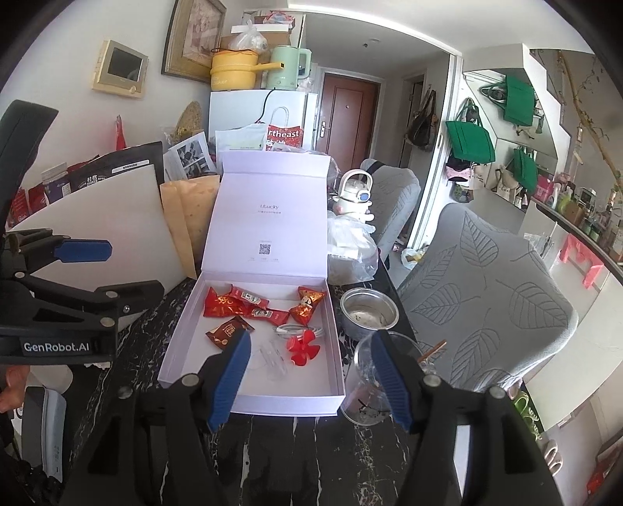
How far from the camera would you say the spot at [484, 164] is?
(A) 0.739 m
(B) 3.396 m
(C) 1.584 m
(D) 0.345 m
C

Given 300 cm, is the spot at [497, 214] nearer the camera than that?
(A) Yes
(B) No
A

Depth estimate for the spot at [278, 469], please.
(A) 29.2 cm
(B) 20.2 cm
B

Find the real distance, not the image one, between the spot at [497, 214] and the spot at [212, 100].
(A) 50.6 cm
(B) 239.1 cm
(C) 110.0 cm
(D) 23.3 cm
B

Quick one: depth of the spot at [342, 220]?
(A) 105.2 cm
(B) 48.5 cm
B

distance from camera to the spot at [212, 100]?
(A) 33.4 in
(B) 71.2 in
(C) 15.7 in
A

